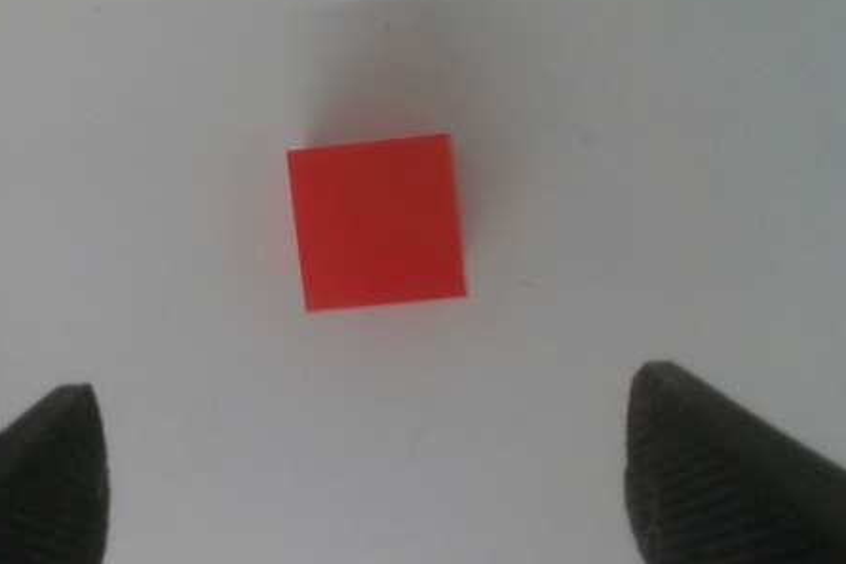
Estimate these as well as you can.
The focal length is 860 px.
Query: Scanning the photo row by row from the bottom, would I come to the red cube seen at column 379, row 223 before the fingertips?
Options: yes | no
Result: no
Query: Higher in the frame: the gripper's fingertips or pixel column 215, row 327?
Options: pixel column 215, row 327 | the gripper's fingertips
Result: pixel column 215, row 327
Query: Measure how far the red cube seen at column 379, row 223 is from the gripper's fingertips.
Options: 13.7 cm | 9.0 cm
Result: 13.7 cm
